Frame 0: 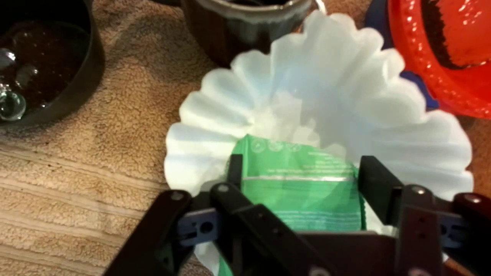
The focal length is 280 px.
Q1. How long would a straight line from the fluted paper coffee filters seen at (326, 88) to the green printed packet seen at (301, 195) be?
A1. 66 millimetres

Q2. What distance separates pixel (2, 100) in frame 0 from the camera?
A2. 169 millimetres

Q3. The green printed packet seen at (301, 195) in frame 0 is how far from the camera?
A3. 155 millimetres

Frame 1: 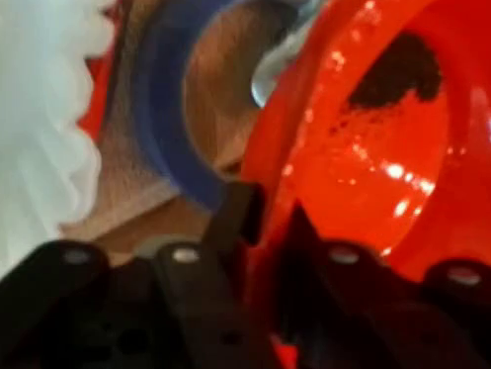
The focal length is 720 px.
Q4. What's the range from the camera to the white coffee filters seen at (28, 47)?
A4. 241 millimetres

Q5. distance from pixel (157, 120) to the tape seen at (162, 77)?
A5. 17 millimetres

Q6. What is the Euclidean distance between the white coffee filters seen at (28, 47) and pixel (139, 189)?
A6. 92 millimetres

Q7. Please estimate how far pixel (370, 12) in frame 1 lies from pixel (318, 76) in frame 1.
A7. 15 millimetres

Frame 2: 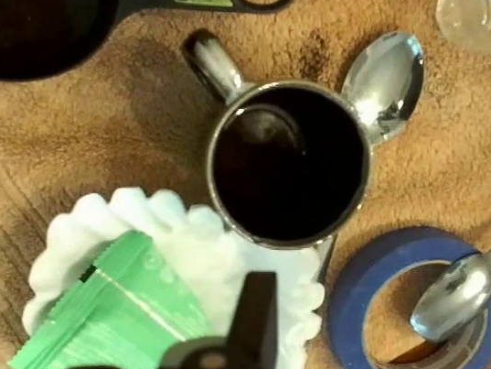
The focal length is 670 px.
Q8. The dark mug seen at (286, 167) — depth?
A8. 357 millimetres

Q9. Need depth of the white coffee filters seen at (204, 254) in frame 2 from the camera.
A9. 368 millimetres

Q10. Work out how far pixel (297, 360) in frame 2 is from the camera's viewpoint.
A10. 336 millimetres

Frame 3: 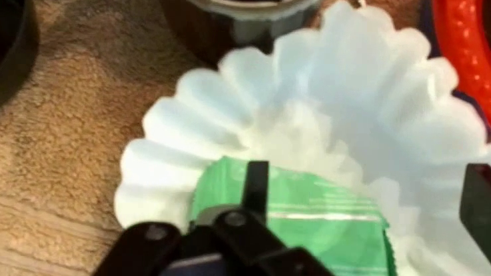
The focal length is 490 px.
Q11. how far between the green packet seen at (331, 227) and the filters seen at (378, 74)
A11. 63 millimetres

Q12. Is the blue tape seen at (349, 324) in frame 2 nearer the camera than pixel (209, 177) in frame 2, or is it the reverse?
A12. Pixel (209, 177) in frame 2

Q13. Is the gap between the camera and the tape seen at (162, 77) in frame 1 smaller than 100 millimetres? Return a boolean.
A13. False

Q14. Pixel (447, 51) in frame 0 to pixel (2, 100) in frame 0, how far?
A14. 287 millimetres

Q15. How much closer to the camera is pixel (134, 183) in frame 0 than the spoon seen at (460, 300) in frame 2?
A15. 194 millimetres

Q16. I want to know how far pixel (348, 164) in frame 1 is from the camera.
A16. 210 millimetres

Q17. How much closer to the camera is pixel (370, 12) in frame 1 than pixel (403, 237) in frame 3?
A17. 80 millimetres

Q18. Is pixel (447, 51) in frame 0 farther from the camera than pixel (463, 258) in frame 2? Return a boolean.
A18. False

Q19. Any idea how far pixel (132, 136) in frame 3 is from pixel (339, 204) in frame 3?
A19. 99 millimetres

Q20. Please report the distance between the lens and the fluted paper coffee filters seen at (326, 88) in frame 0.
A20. 171 millimetres

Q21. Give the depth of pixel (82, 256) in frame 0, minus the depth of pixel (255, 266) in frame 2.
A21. -175 millimetres

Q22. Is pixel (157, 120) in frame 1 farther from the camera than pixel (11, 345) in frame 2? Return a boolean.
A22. False

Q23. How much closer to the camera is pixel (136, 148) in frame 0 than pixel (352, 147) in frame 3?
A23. 40 millimetres

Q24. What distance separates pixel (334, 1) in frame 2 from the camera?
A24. 357 millimetres

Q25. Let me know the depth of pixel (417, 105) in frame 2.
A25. 378 millimetres

